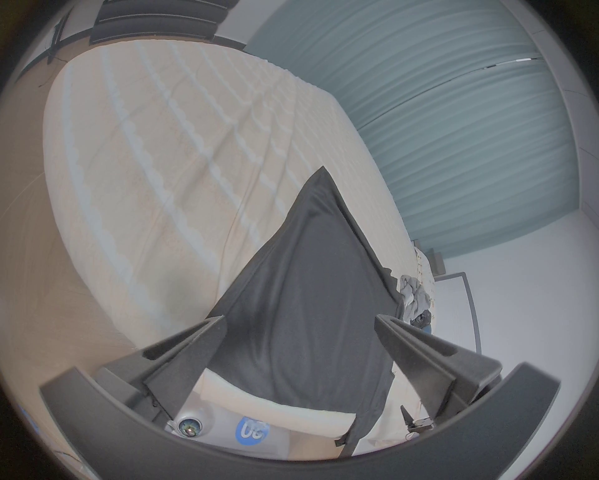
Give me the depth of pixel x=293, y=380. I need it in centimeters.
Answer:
17.0
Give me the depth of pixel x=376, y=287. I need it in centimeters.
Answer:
42.9
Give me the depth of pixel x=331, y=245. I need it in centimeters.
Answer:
30.6
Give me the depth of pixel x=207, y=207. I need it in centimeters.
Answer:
17.6
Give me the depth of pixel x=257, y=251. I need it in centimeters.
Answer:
20.8
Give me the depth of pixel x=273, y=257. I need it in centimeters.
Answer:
21.2
